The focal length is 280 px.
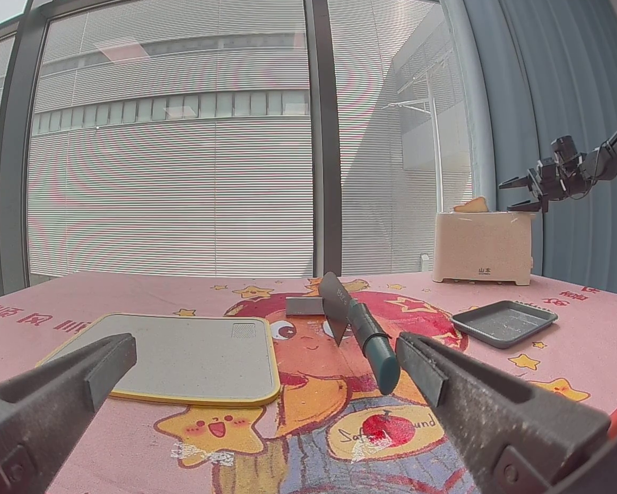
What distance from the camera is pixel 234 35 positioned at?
91.4 cm

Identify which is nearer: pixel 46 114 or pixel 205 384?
pixel 205 384

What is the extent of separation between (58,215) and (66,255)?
0.185m

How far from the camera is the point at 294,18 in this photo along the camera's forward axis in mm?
936

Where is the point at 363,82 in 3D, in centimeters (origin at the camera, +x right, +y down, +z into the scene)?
(24.3, -65.1, 100.1)

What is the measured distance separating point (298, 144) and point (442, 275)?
68.4 centimetres

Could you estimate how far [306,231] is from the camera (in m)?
1.057

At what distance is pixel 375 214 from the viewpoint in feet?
3.522

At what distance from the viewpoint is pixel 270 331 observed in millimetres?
388

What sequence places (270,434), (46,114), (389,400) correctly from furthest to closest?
(46,114) > (389,400) > (270,434)

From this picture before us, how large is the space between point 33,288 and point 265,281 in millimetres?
536

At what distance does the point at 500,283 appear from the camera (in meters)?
0.589

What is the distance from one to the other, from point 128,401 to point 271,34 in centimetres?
126.0

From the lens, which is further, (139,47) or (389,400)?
(139,47)

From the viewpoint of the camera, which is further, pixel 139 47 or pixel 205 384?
pixel 139 47

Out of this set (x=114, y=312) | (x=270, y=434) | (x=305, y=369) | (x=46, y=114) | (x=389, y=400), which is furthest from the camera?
(x=46, y=114)

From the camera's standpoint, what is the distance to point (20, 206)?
0.847 metres

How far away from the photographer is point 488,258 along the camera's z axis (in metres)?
0.585

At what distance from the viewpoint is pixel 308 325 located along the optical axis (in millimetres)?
415

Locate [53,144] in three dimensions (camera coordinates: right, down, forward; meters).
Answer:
(-1.152, -0.441, 0.863)

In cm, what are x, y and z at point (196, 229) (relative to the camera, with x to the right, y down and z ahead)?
(-43.1, -6.2, 100.5)

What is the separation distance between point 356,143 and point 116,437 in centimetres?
107.5

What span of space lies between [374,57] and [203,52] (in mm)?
725
